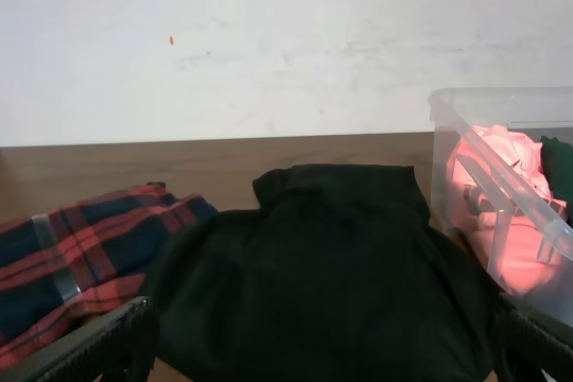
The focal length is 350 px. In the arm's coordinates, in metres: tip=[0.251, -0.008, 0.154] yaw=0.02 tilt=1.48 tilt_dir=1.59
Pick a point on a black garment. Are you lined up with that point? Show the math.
Black garment: pixel (324, 277)
Going straight down, the gripper lands: below the image
Offset right in the image: about 0.008 m
Offset up in the image: about 0.127 m
Image right, in the arm's axes = (cos(yaw), sin(yaw)) = (cos(0.02), sin(0.02)) = (1.000, 0.020)
Image up, in the arm's axes = (-sin(yaw), cos(yaw)) = (-0.020, 1.000)
Move = offset right * image right + offset up * image up = 0.008 * (1.000, 0.020) + 0.127 * (-0.020, 1.000) = (0.005, 0.127) m
New position = tip + move = (0.251, -0.008) + (0.005, 0.127) = (0.256, 0.119) m
Distance to move = sqrt(0.005^2 + 0.127^2) = 0.127 m
Lined up (within 0.02 m)? 0.127 >= 0.02, so no
